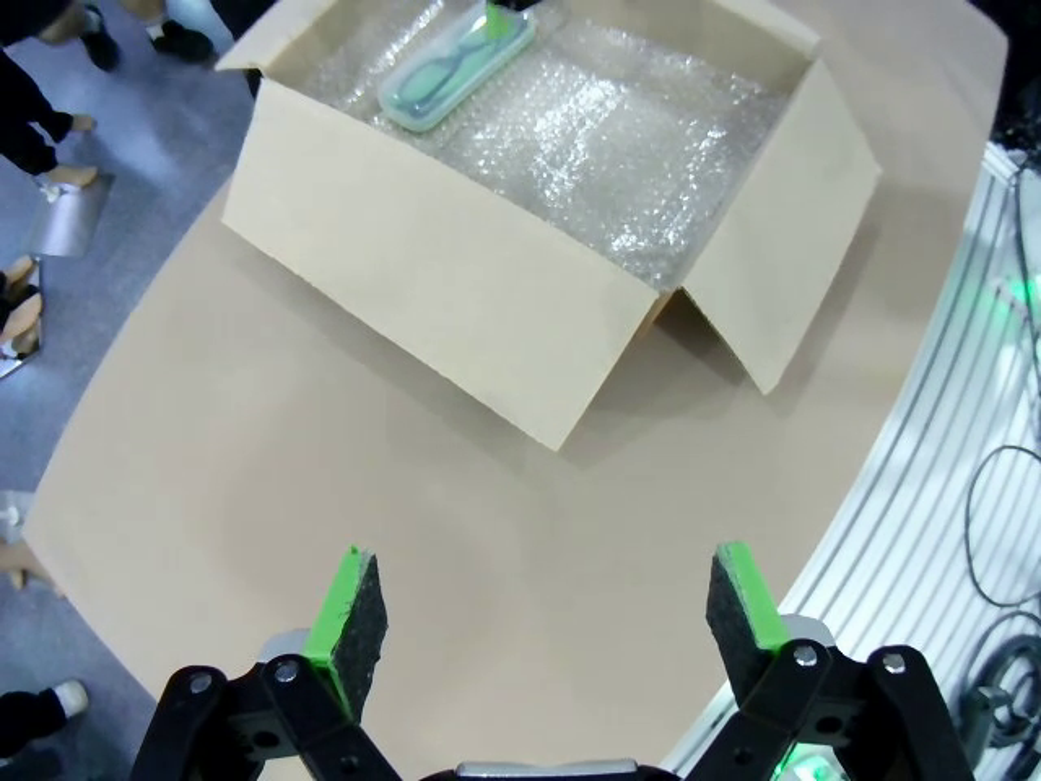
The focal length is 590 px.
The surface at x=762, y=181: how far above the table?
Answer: 10.5cm
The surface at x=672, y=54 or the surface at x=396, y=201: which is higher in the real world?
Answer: the surface at x=396, y=201
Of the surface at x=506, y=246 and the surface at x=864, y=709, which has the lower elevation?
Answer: the surface at x=506, y=246
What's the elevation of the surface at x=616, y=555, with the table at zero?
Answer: 0.0cm
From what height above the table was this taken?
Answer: 43.3cm
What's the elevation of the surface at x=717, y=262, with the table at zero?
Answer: 10.4cm
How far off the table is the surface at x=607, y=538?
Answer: 0.0cm
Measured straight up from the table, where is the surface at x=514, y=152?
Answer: 1.6cm
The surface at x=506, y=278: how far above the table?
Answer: 7.8cm
